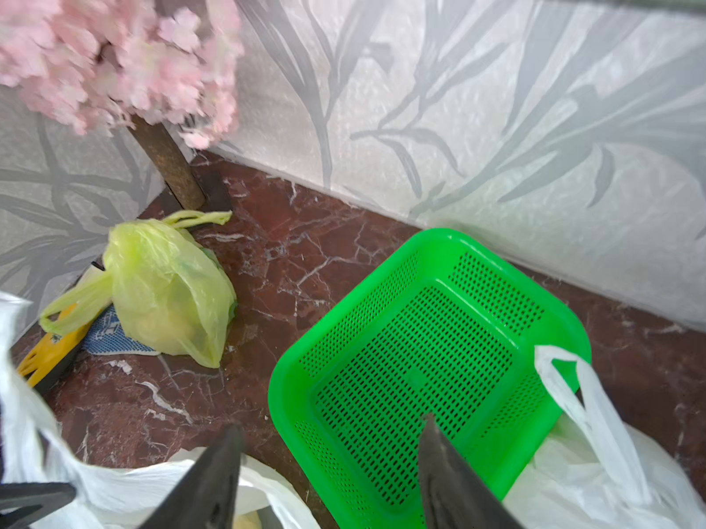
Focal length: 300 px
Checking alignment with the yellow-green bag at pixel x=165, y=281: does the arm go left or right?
left

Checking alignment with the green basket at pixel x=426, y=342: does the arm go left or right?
right

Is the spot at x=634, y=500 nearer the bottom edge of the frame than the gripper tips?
yes

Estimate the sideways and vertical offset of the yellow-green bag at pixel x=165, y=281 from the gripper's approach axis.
23.8 cm left and 12.3 cm down

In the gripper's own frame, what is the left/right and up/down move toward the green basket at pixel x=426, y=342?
15.8 cm right and 23.0 cm down

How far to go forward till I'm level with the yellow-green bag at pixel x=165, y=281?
31.1 cm

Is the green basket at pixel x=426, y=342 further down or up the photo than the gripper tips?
up

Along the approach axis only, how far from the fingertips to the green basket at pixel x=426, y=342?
31.8 cm

